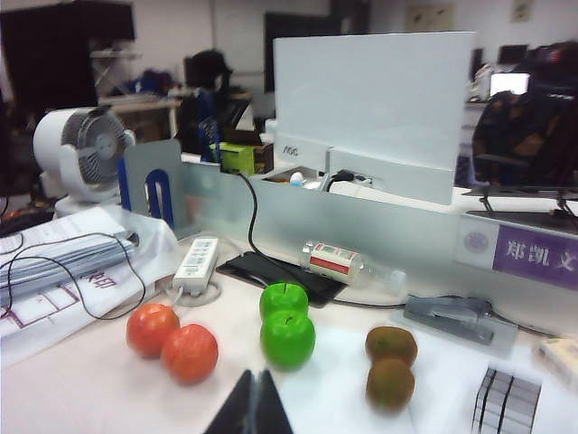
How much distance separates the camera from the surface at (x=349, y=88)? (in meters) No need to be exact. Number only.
0.92
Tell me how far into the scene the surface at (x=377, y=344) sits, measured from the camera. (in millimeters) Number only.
568
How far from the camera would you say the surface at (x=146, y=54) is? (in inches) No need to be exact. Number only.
177
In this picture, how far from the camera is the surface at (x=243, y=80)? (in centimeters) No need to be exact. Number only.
532
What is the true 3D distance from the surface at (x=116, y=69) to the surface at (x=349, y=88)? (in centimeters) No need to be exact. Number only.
410
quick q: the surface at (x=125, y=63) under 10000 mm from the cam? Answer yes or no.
Yes.
